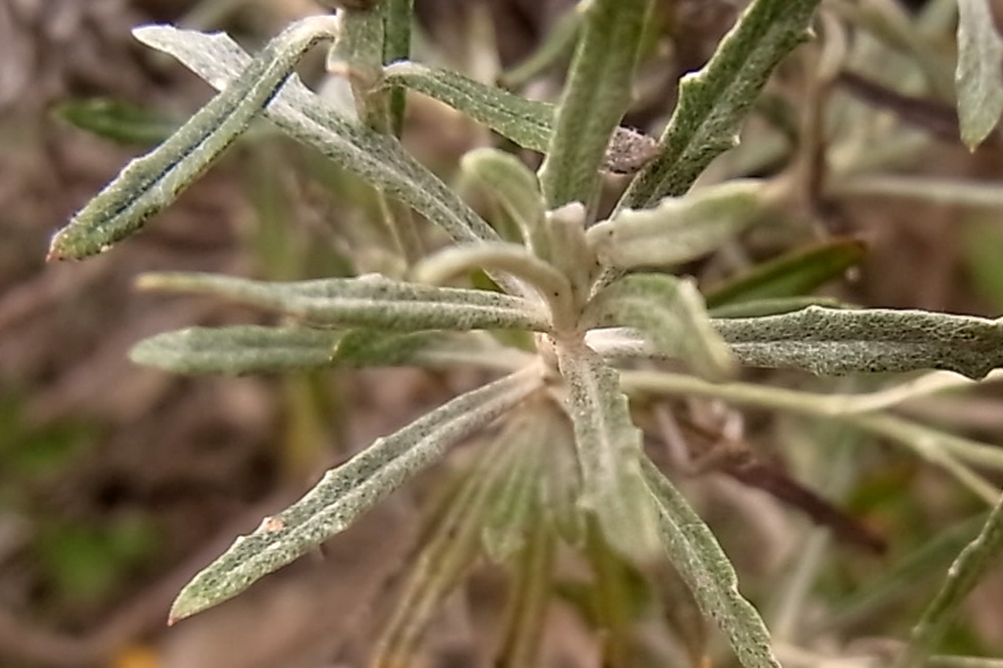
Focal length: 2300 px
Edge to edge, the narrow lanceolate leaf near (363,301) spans 2 millimetres.
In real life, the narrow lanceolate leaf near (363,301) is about 17 millimetres long.
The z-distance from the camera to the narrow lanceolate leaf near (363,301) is 96 millimetres.
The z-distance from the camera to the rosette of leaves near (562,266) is 100 millimetres.
